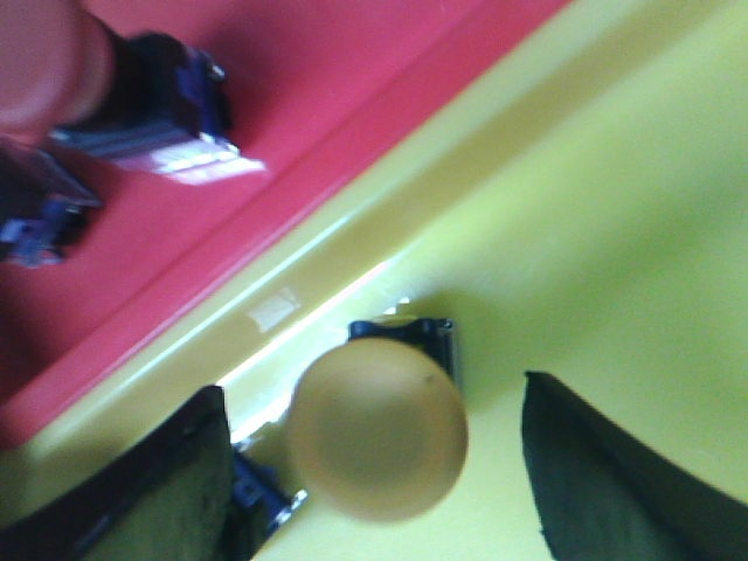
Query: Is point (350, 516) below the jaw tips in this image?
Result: Yes.
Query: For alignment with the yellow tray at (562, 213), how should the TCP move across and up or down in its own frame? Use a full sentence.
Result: The end effector points straight at the yellow tray after shifting 5.7 cm to the right and 2.3 cm up.
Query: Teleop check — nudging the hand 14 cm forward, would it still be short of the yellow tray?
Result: No
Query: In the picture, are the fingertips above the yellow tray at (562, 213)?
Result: No.
